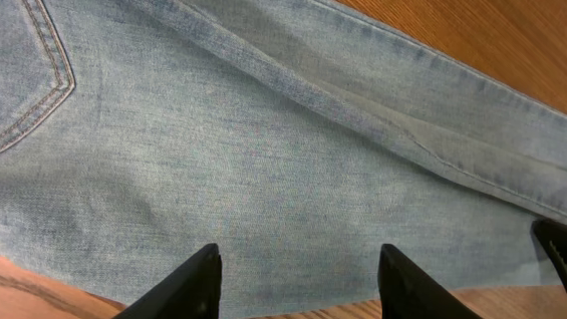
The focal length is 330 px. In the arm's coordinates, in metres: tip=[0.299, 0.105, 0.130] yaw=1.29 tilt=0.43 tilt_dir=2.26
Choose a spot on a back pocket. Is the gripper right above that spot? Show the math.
Back pocket: pixel (22, 74)
Where the gripper would land: (249, 171)
Error right in the image ≈ -0.134 m
Error up in the image ≈ 0.063 m
Image right, in the arm's axes = (cos(yaw), sin(yaw)) = (cos(1.29), sin(1.29)) = (0.277, 0.961)
Image up, in the arm's axes = (-sin(yaw), cos(yaw)) = (-0.961, 0.277)
Move = error right × image right + error up × image up = -0.134 × (0.277, 0.961) + 0.063 × (-0.961, 0.277) = (-0.098, -0.111) m
Target = tip + move = (0.299, 0.105) + (-0.098, -0.111) = (0.201, -0.006) m
Length of the move = √((-0.098)² + (-0.111)²) = 0.148 m
Lined up (within 0.02 m)? 0.148 ≥ 0.02, so no
